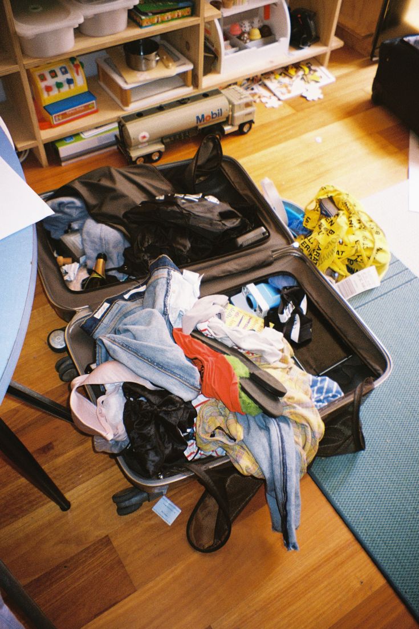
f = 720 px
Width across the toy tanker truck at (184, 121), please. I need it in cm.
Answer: Approx. 11.2 cm
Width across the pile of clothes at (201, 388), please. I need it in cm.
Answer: Approx. 51.0 cm
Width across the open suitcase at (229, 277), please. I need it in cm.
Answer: Approx. 75.7 cm
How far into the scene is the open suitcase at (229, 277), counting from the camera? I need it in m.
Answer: Approx. 1.677 m
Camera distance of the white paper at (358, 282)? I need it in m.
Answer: Approx. 1.856 m
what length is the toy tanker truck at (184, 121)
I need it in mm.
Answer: Approx. 413 mm
